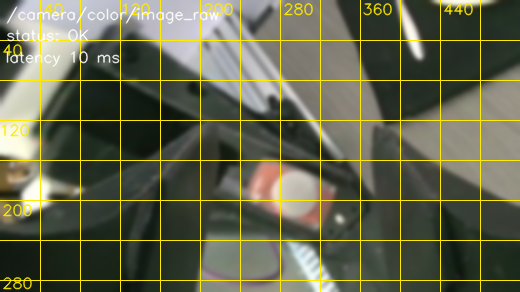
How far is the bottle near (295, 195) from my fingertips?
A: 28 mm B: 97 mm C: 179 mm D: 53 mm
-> D
